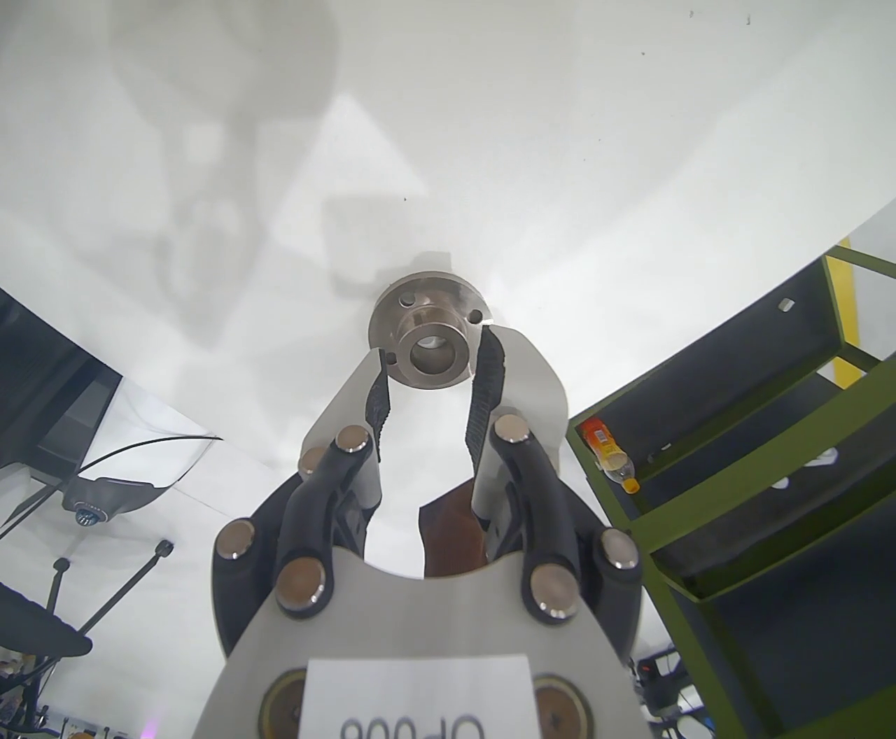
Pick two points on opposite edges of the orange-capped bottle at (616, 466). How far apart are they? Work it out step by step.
True size ~ 20.7 cm
Opposite edges: (584, 422), (635, 492)
Size in pixels = sqrt((635 - 584)**2 + (492 - 422)**2) = 87 px
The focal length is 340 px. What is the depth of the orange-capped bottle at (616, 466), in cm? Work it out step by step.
Distance from the camera = focal length * true size / size in pixels = 340 * 20.7 / 87 = 80.9 cm
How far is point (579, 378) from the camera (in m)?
0.178
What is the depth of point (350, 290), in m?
0.148
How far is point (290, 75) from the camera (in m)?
0.108
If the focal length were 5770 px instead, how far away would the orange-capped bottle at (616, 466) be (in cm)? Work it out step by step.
Distance from the camera = focal length * true size / size in pixels = 5770 * 20.7 / 87 = 1372.9 cm
